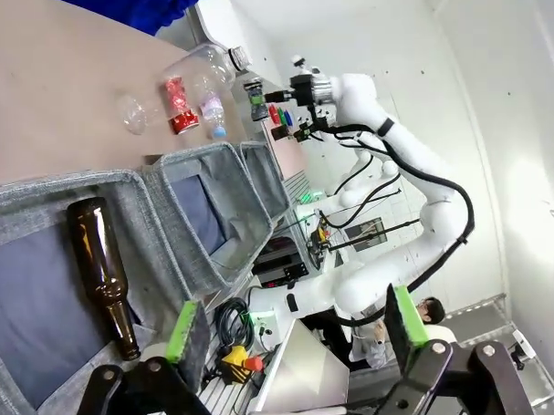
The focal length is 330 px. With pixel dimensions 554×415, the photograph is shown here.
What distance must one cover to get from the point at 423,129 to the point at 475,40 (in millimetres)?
1127

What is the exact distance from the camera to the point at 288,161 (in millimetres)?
2226

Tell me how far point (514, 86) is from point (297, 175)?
6.097 feet

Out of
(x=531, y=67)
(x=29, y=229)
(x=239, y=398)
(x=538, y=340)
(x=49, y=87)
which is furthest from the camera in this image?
(x=538, y=340)

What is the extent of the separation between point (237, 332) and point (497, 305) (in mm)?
3856

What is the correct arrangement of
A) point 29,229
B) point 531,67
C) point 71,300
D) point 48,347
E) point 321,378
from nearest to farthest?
point 48,347, point 29,229, point 71,300, point 321,378, point 531,67

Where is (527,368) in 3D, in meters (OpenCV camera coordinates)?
(2.442, 1.566, 2.238)

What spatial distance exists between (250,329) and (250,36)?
1.979 meters

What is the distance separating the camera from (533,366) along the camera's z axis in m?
2.224

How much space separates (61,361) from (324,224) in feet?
6.974

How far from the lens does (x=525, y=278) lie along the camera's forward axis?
8.816 feet

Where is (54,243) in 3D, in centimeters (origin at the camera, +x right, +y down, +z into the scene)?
(-25.4, 3.9, 31.4)

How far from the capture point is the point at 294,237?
6.560 ft

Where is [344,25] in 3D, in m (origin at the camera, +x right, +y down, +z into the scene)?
(0.688, -1.880, 2.998)

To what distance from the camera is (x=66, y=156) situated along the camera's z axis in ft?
1.208

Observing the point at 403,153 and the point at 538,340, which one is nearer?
the point at 403,153

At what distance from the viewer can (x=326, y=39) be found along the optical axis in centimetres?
309.0

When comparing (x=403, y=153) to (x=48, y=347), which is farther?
(x=403, y=153)

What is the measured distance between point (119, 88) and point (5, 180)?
0.306 m

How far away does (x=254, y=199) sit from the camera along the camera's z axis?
71.8cm

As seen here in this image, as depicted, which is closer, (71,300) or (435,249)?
(71,300)

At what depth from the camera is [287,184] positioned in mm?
2119

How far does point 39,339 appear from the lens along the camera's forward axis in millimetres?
252
